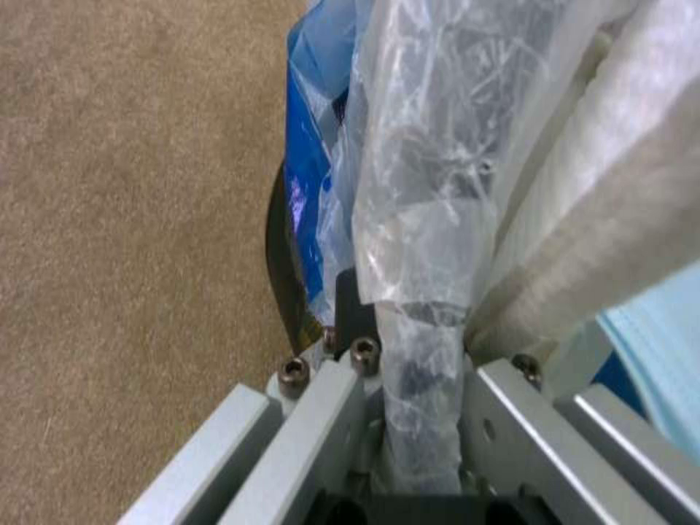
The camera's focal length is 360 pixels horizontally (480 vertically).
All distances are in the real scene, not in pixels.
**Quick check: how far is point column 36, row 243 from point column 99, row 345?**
8.7 centimeters

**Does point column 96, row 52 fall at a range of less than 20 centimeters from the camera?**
Nope

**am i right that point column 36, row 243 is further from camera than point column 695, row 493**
Yep

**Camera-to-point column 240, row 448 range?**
7.2 centimeters

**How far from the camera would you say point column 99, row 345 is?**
30.1 centimeters

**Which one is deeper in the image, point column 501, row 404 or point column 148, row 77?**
Point column 148, row 77

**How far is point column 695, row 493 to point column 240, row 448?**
8.3 centimeters

